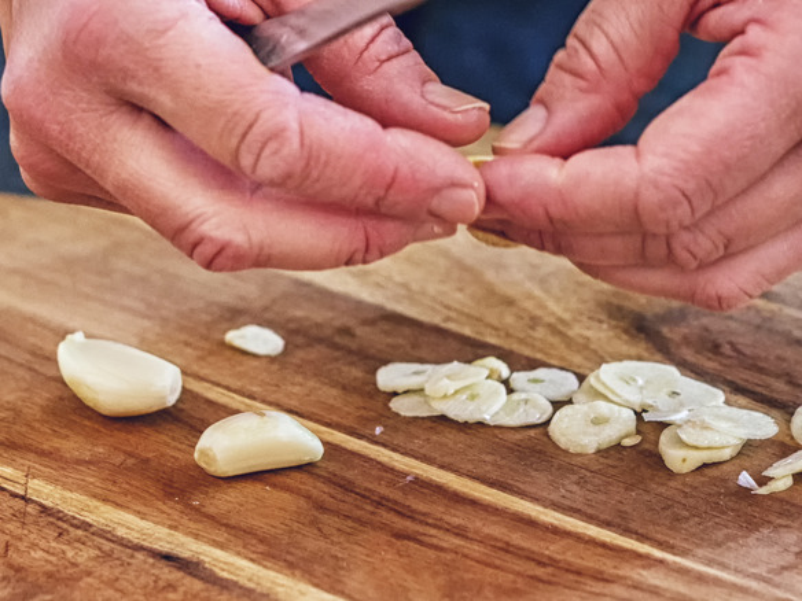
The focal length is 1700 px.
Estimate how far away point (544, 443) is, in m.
0.40
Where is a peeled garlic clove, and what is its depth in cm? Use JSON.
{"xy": [256, 443], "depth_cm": 37.8}
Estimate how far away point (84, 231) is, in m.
0.51
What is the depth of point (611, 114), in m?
0.38
